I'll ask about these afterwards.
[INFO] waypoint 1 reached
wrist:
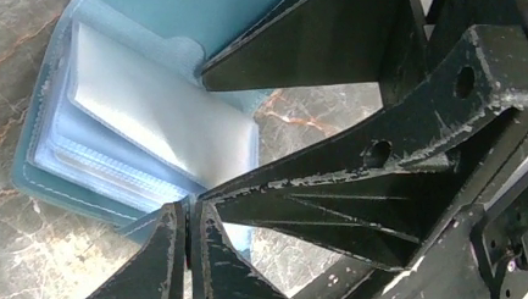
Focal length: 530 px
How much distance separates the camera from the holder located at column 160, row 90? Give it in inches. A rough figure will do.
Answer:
8 inches
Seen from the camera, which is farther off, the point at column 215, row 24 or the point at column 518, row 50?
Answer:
The point at column 215, row 24
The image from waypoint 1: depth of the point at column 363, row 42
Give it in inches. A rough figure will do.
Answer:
9 inches
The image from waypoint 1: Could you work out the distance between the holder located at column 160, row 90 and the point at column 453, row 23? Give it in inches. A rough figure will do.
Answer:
4 inches
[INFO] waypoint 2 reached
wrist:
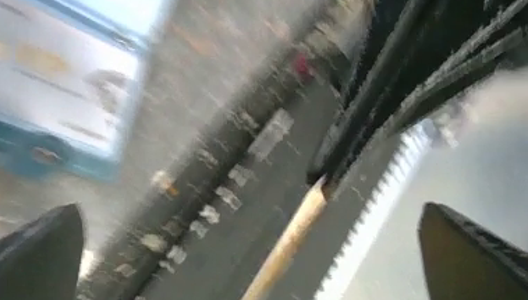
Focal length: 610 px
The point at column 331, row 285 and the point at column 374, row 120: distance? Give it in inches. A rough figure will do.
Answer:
11 inches
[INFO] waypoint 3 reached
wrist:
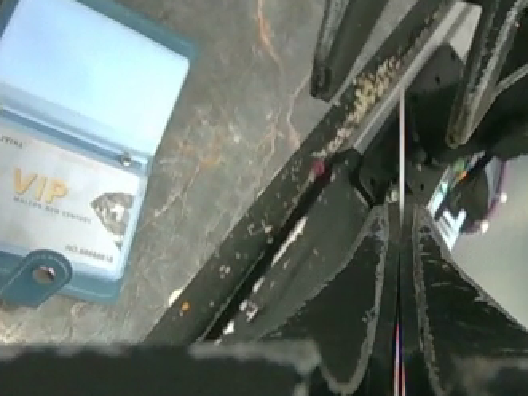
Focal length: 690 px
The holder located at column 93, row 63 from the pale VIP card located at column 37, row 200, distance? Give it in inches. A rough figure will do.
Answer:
3 inches
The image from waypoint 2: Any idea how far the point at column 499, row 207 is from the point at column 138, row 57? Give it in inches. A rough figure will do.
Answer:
17 inches
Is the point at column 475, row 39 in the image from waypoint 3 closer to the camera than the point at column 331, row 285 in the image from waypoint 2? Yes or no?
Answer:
Yes
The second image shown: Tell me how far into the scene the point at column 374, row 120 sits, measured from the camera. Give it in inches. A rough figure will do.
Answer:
7 inches
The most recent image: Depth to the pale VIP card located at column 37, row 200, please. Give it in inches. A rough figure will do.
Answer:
15 inches
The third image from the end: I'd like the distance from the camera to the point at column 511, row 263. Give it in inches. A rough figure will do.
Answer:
16 inches
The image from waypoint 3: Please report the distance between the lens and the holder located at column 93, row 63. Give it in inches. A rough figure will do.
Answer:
15 inches
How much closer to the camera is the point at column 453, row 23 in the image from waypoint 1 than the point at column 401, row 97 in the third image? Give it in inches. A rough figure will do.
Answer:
16 inches
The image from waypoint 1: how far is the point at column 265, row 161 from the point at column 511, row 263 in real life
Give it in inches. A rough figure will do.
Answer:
9 inches
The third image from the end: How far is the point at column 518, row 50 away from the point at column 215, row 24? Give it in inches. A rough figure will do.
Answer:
5 inches
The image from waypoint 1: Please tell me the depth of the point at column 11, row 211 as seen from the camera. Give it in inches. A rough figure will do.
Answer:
8 inches
